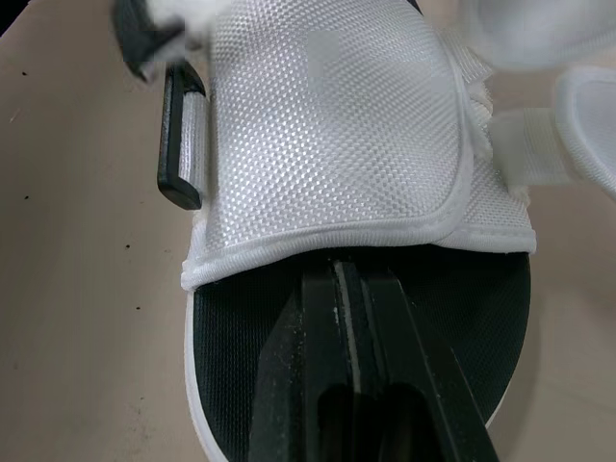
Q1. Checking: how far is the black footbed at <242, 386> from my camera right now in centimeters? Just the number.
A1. 8.5

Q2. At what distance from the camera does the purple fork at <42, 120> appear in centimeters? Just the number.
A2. No purple fork in this image

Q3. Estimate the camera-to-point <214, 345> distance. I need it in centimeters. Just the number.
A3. 8.9

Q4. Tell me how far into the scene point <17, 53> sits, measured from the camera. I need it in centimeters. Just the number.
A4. 17.5

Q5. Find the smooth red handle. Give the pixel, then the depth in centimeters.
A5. Not in this picture

